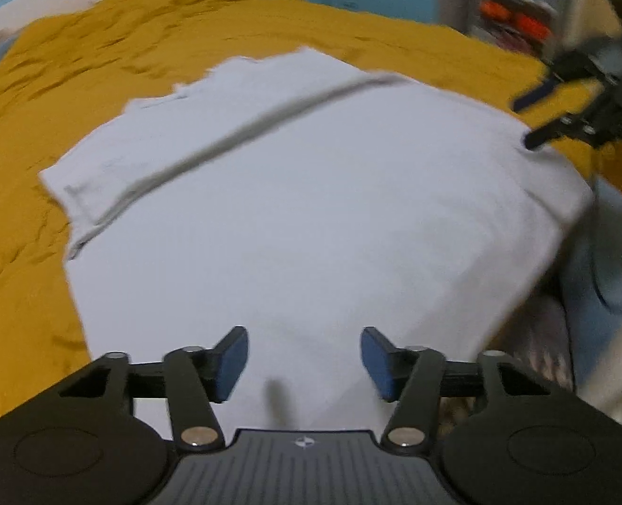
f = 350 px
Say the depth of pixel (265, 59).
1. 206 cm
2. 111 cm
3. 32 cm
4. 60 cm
4
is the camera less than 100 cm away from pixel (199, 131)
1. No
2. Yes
2
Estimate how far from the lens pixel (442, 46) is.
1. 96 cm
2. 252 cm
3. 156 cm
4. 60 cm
4
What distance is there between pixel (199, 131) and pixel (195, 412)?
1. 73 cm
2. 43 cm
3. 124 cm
2
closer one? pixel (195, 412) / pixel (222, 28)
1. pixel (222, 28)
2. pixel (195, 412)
2
